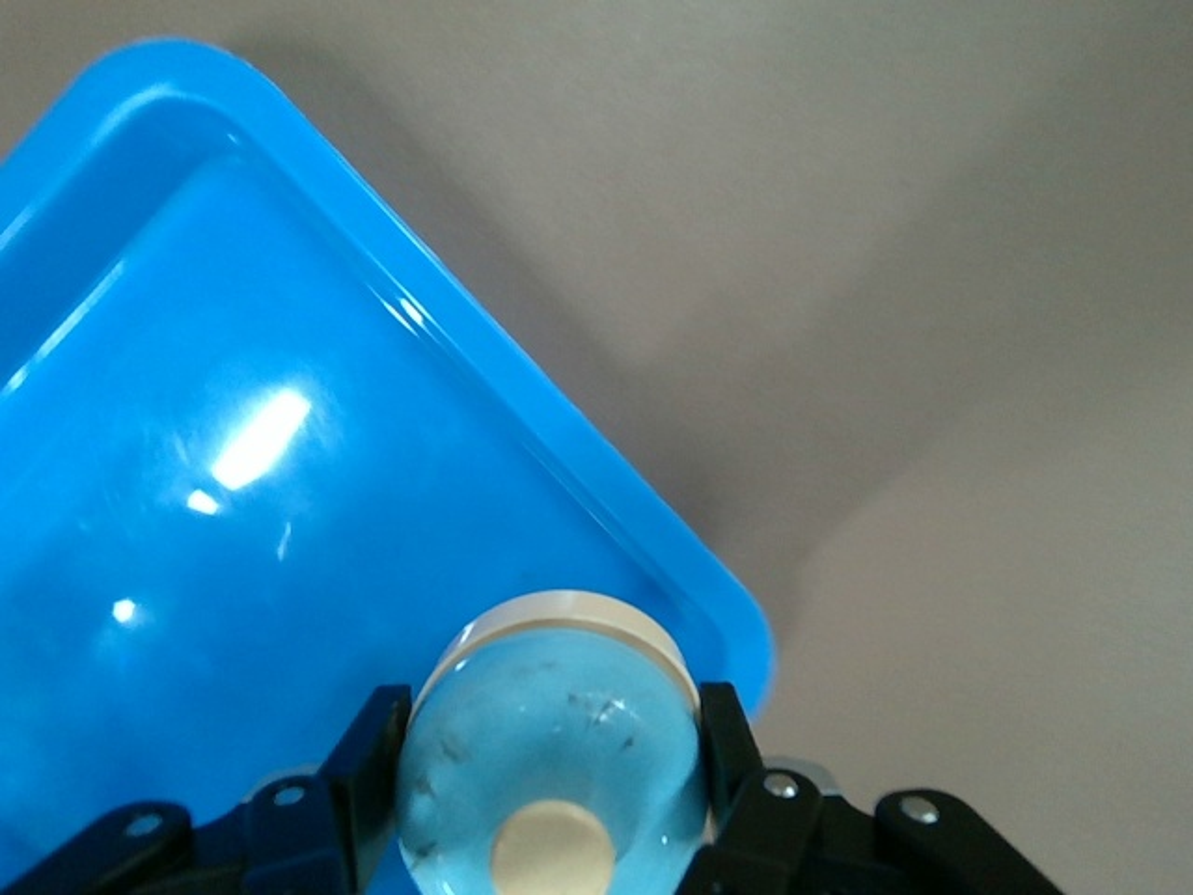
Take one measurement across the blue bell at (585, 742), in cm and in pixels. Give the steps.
Real size ≈ 5.4 cm
Edge pixels: (403, 742), (699, 742)
Apparent size = 699 − 403 = 296 px
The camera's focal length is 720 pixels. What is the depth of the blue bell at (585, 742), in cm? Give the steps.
Distance = focal length × real size / apparent size = 720 × 5.4 / 296 = 13.1 cm
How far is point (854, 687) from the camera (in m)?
0.26
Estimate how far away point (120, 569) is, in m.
0.24
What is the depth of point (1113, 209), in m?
0.22
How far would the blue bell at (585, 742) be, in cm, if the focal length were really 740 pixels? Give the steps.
Distance = focal length × real size / apparent size = 740 × 5.4 / 296 = 13.5 cm
